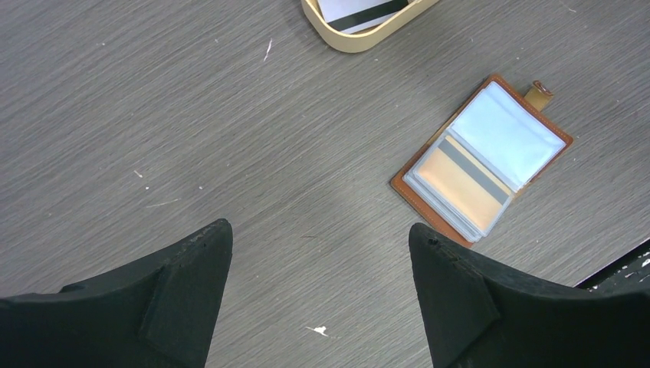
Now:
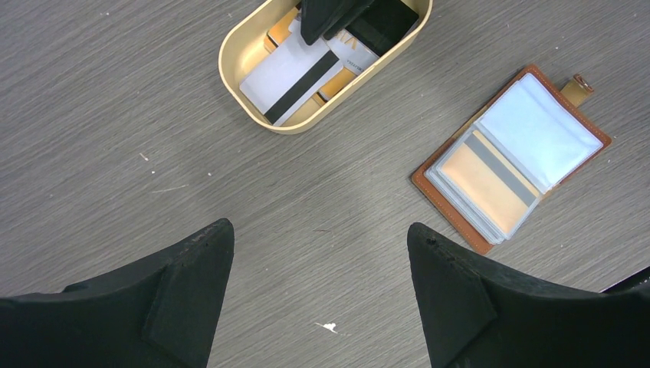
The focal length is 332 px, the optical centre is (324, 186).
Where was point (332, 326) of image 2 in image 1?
[322, 329]
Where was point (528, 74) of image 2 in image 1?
[493, 83]
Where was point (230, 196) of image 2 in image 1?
[220, 208]
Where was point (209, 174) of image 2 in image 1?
[200, 187]
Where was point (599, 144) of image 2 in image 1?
[562, 143]
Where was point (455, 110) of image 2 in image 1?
[428, 118]
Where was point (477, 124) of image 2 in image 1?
[449, 130]
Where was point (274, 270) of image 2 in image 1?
[264, 277]
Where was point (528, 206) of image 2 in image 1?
[502, 204]
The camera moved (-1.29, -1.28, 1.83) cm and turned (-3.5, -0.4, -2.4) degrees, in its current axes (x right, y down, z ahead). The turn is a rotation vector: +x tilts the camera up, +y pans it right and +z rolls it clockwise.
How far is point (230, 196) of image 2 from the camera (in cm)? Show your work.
Same point in image 1: (220, 208)
Lens distortion: small
Without the rotation = (220, 208) rotated by (3.5, 0.4, 2.4) degrees = (222, 183)
Shift in y = 183 - 196 = -13 px
Pixels from centre = 183 - 186 = -3 px
Depth = (focal length · move down - pixels from centre · move ahead) / shift = (332 · (-1.28) - (-3) · 1.83) / (-13) = (-424.96 - (-5.49)) / (-13) = -419.47 / (-13) = 32.3 cm
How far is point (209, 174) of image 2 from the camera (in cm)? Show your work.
Same point in image 1: (200, 187)
Lens distortion: small
Without the rotation = (200, 187) rotated by (3.5, 0.4, 2.4) degrees = (203, 162)
Shift in y = 162 - 174 = -12 px
Pixels from centre = 162 - 186 = -24 px
Depth = (focal length · move down - pixels from centre · move ahead) / shift = (332 · (-1.28) - (-24) · 1.83) / (-12) = (-424.96 - (-43.92)) / (-12) = -381.04 / (-12) = 31.8 cm
